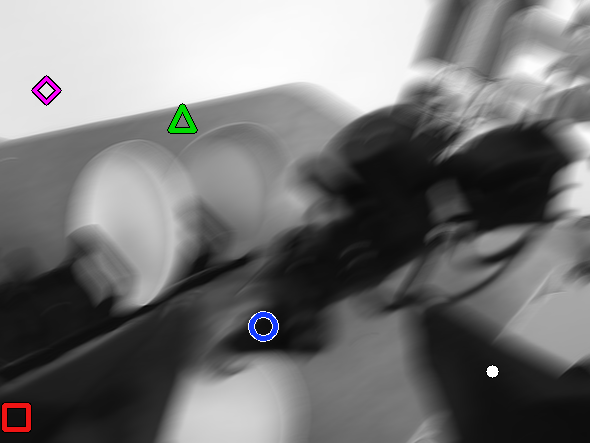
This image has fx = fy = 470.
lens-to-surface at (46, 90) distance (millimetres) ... 829
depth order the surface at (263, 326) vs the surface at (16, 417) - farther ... surface at (263, 326)
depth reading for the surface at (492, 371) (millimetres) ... 88
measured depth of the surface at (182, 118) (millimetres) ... 1016
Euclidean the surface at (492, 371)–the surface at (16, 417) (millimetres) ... 77
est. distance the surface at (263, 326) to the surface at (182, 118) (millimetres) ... 754
